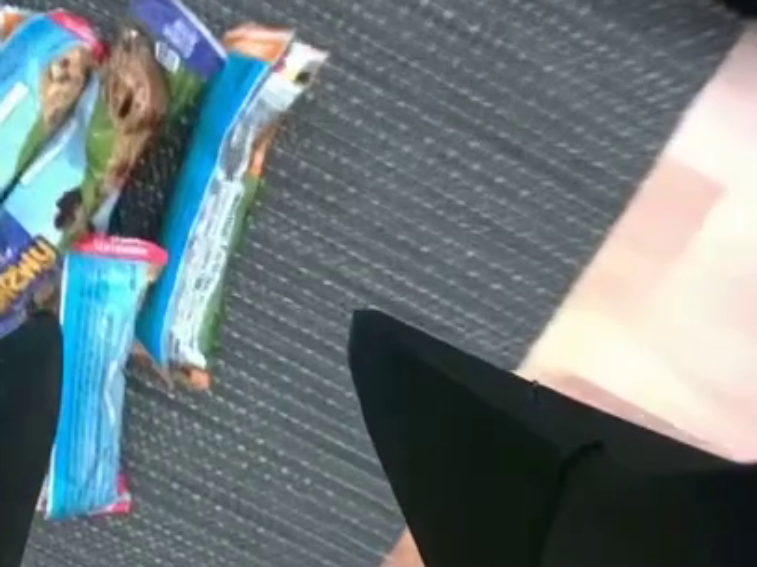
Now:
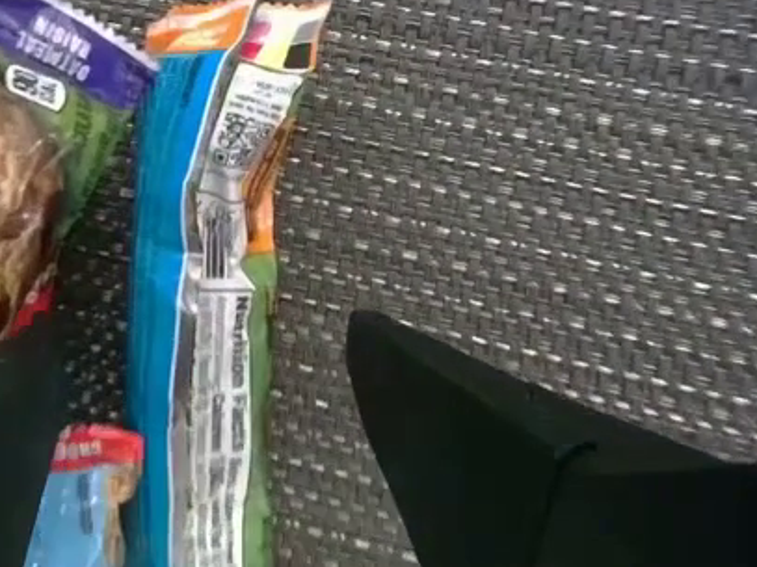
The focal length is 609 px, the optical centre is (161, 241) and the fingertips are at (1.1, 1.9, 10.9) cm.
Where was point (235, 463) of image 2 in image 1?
[209, 280]
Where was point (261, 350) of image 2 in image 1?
[241, 225]
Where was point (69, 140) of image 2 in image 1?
[175, 88]
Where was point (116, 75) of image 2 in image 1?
[205, 58]
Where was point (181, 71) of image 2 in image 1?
[239, 65]
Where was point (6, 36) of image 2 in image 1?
[160, 26]
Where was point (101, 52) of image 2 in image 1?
[201, 44]
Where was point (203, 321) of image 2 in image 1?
[215, 201]
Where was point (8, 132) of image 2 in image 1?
[151, 79]
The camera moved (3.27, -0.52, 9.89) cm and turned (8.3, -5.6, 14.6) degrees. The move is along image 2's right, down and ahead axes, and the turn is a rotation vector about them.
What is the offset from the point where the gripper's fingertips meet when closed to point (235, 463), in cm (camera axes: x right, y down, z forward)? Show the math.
Same point in image 1: (209, 280)
Lens distortion: small
Corrected for the turn = (209, 280) rotated by (-8.3, 5.6, -14.6) degrees = (291, 349)
Disparity in y = 349 − 463 = -114 px
Pixels from centre = 349 − 241 = 108 px
Depth = (focal length × move down − pixels from centre × move ahead) / disparity = (609 × (-0.52) − 108 × 9.89) / (-114) = (-316.68 − 1068.12) / (-114) = -1384.8 / (-114) = 12.1 cm
Right of the camera = (x − centre x) × depth / focal length = (235 − 161) × 12.1 / 609 = 1.5 cm
Down from the camera = (y − centre y) × depth / focal length = (463 − 241) × 12.1 / 609 = 4.4 cm
From the fingertips = (right, down, depth) − fingertips = (1.5, 4.4, 12.1) − (1.1, 1.9, 10.9) = (0.4, 2.5, 1.2) cm
Would the fingertips close on that exact spot? no
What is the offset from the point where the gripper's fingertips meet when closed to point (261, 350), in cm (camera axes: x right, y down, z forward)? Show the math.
Same point in image 1: (241, 225)
Lens distortion: small
Corrected for the turn = (241, 225) rotated by (-8.3, 5.6, -14.6) degrees = (307, 285)
Disparity in y = 285 − 350 = -65 px
Pixels from centre = 285 − 241 = 44 px
Depth = (focal length × move down − pixels from centre × move ahead) / disparity = (609 × (-0.52) − 44 × 9.89) / (-65) = (-316.68 − 435.16) / (-65) = -751.84 / (-65) = 11.6 cm
Right of the camera = (x − centre x) × depth / focal length = (261 − 161) × 11.6 / 609 = 1.9 cm
Down from the camera = (y − centre y) × depth / focal length = (350 − 241) × 11.6 / 609 = 2.1 cm
From the fingertips = (right, down, depth) − fingertips = (1.9, 2.1, 11.6) − (1.1, 1.9, 10.9) = (0.8, 0.2, 0.7) cm
Would the fingertips close on that exact spot? maybe
